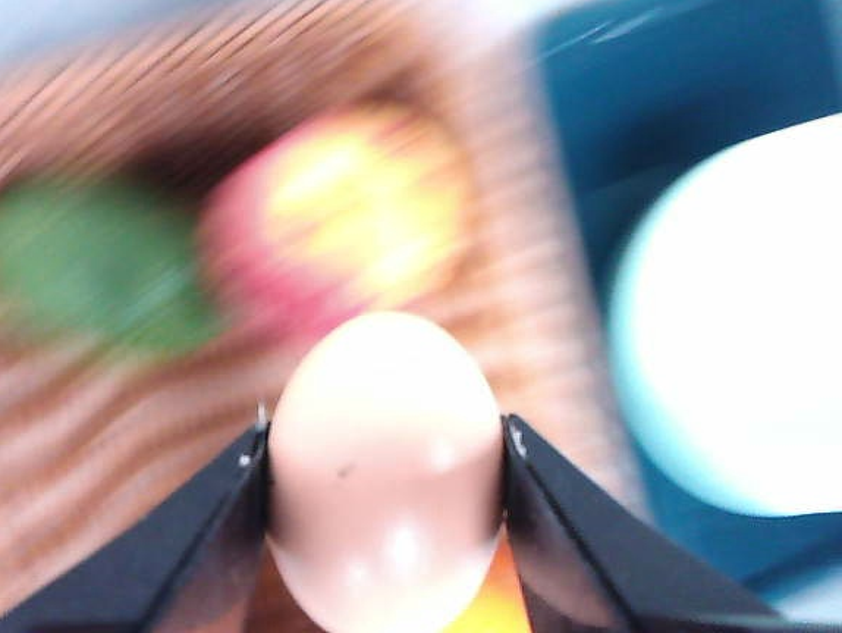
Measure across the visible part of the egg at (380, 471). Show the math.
Actual size ≈ 3.9 cm
Edge pixels: (270, 470), (500, 474)
Apparent size = √((500 - 270)² + (474 - 470)²) = 230 px
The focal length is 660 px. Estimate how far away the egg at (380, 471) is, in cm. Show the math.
Depth = focal length × actual size / apparent size = 660 × 3.9 / 230 = 11.2 cm
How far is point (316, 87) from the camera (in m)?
0.241
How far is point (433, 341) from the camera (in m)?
0.118
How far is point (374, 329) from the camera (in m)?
0.118
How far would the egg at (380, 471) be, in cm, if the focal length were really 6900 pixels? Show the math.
Depth = focal length × actual size / apparent size = 6900 × 3.9 / 230 = 117.0 cm
